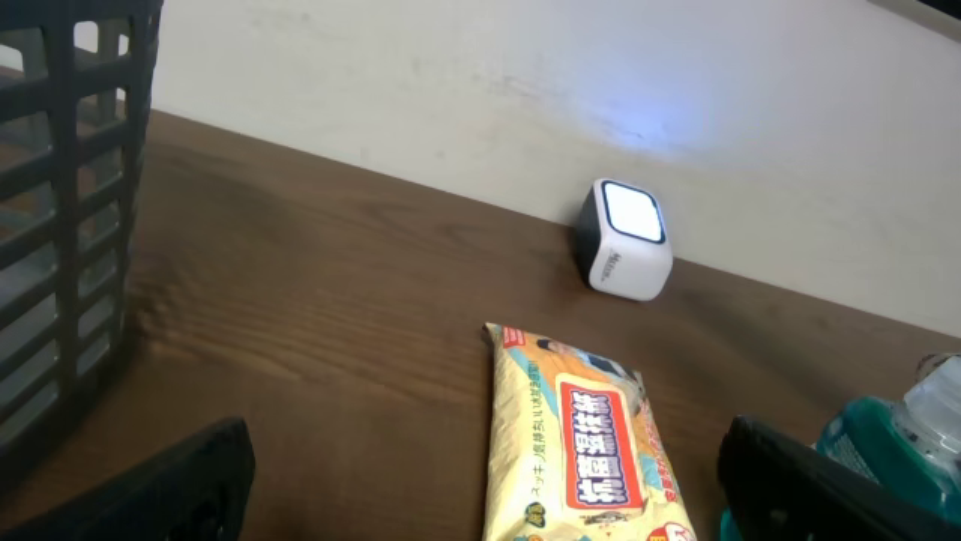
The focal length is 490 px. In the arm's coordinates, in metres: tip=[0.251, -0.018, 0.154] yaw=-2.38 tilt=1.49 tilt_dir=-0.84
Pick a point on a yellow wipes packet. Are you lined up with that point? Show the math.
Yellow wipes packet: pixel (586, 438)
Going straight down, the gripper lands: below the image
Offset right in the image ≈ 0.108 m
Offset up in the image ≈ 0.131 m
Image right, in the arm's axes = (cos(yaw), sin(yaw)) = (cos(-2.38), sin(-2.38)) = (-0.724, -0.690)
Image up, in the arm's axes = (-sin(yaw), cos(yaw)) = (0.690, -0.724)
Move = offset right * image right + offset up * image up = 0.108 * (-0.724, -0.690) + 0.131 * (0.690, -0.724) = (0.012, -0.169) m
New position = tip + move = (0.251, -0.018) + (0.012, -0.169) = (0.263, -0.187) m
Distance to move = sqrt(0.012^2 + (-0.169)^2) = 0.169 m
Lined up (within 0.02 m)? 0.169 >= 0.02, so no
